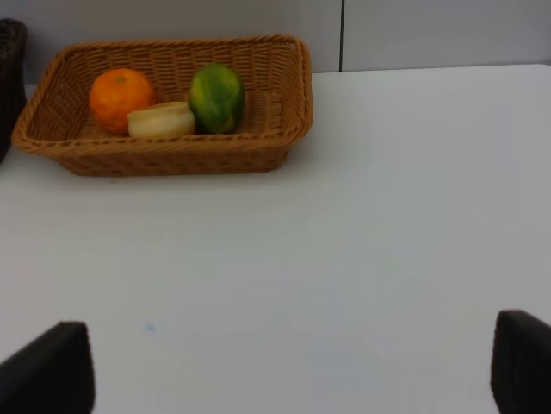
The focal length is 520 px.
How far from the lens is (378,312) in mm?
430

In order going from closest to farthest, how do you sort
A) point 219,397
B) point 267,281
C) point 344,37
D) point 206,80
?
point 219,397 < point 267,281 < point 206,80 < point 344,37

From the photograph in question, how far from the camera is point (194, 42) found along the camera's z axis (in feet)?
2.06

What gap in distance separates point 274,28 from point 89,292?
0.39 m

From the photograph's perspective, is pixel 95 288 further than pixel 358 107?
No

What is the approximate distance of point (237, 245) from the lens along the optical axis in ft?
1.61

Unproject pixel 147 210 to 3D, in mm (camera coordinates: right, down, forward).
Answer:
(-129, 0, 533)

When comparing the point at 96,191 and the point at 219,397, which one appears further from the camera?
the point at 96,191

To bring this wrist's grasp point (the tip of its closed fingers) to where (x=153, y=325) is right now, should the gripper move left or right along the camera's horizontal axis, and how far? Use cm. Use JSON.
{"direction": "left", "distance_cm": 10.5}

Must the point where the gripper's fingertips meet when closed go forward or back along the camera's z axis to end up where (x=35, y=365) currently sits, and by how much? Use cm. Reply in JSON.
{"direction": "back", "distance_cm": 2.4}

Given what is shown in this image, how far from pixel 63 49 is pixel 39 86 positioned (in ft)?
0.26

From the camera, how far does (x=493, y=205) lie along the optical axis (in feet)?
1.66

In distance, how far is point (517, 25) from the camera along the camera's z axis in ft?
2.11

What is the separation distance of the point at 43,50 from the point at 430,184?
1.665 ft

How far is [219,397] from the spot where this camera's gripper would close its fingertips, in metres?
0.29

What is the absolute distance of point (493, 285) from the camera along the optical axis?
0.44 meters

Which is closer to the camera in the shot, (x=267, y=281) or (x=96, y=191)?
(x=267, y=281)

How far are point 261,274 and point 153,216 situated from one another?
0.445 feet

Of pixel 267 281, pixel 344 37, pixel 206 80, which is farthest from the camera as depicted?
pixel 344 37

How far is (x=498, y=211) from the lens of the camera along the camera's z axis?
1.644ft

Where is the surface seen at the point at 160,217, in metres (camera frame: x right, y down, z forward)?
(-0.114, 0.007, 0.524)

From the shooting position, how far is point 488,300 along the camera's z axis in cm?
43.2

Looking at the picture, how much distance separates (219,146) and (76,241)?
0.550 ft

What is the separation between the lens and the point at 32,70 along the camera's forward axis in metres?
0.69

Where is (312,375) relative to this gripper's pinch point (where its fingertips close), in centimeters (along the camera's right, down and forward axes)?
(2.5, 9.4, 27.6)

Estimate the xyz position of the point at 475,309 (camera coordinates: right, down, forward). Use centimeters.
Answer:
(16.5, 8.0, 42.7)

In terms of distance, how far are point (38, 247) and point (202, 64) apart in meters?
0.29
